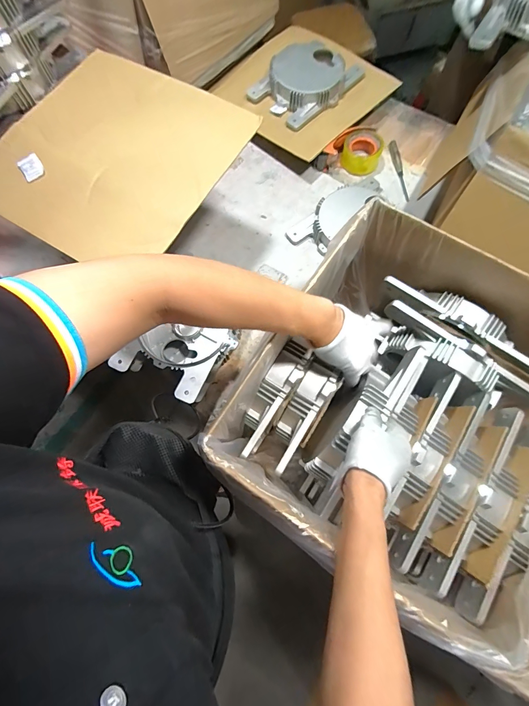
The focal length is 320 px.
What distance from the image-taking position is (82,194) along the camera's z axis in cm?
51.1

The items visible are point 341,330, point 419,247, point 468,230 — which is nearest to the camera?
point 341,330

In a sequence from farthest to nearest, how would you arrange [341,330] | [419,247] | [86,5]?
[86,5]
[419,247]
[341,330]

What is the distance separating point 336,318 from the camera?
393 mm

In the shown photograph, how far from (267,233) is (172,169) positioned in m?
0.297

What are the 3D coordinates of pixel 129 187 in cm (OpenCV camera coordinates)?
(-21.7, -26.7, 51.3)

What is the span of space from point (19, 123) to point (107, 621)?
29.23 inches

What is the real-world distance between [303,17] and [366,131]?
890 mm

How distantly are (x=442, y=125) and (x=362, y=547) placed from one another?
106.0cm

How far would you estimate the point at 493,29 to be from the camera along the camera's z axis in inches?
22.86

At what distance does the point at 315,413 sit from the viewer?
1.469ft

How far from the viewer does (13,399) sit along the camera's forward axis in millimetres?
187

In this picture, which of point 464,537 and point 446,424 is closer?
point 464,537

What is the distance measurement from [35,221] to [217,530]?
1.843 feet

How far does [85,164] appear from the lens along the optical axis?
54.1 centimetres

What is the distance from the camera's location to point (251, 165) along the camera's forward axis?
2.736 ft

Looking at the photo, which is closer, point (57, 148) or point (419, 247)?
point (419, 247)

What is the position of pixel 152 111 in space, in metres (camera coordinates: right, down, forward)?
(-0.193, -0.416, 0.550)

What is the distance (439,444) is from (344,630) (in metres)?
0.264

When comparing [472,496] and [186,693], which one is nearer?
[186,693]

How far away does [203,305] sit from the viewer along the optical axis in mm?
296

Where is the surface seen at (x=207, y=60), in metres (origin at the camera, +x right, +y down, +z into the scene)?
(-0.142, -0.729, 0.795)

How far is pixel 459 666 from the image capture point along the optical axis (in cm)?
108.4
